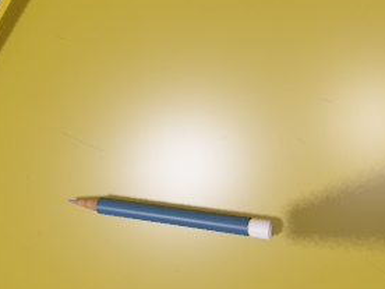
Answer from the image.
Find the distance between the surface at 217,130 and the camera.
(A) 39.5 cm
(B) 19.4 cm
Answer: (B) 19.4 cm
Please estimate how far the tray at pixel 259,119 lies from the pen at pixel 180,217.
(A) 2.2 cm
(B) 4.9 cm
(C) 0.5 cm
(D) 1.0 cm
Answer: (B) 4.9 cm
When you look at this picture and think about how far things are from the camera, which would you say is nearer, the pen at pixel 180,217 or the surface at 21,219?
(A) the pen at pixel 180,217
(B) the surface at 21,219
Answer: (A) the pen at pixel 180,217
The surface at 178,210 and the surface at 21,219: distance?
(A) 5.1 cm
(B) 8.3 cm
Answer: (B) 8.3 cm
